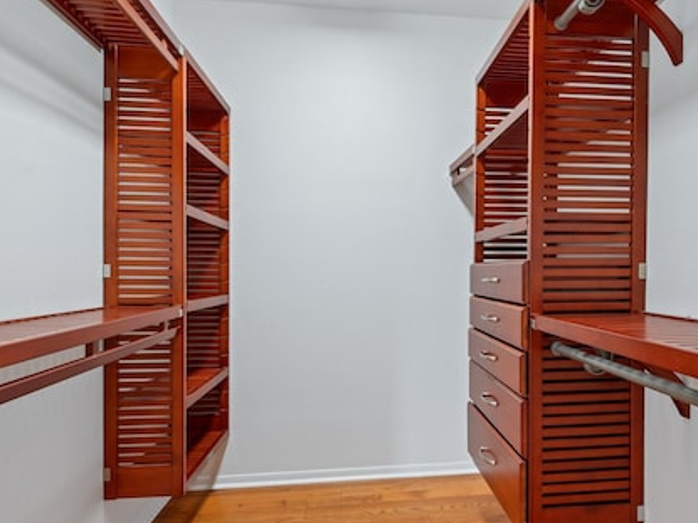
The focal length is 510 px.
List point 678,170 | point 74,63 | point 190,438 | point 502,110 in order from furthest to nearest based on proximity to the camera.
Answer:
point 190,438 > point 502,110 > point 74,63 > point 678,170

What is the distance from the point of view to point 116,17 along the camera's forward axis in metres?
1.67

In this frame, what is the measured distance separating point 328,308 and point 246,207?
678 mm

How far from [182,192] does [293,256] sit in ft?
3.02

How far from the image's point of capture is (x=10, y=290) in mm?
1412

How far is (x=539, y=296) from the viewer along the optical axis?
1383mm

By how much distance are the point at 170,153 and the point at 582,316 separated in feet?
4.87

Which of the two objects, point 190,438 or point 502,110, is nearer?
point 502,110

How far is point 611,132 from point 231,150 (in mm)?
1890

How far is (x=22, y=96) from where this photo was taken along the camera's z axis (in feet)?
4.84

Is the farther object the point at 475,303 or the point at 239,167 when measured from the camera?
the point at 239,167

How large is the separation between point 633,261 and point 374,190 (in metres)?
1.53

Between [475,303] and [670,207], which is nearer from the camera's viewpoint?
[670,207]

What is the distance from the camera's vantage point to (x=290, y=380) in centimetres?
269

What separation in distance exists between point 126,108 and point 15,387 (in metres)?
1.20

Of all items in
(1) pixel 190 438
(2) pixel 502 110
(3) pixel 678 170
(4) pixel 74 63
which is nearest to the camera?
(3) pixel 678 170

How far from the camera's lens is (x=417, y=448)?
106 inches

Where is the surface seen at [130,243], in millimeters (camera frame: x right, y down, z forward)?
(-770, -63, 1899)

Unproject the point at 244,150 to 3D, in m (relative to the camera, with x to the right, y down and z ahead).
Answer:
(-0.53, -0.57, 2.71)

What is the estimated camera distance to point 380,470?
2.67 m

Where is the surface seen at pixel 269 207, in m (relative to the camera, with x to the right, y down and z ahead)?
(-0.40, -0.28, 2.71)

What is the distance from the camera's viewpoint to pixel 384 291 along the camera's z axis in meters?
2.72

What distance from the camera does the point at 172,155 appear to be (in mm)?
1878
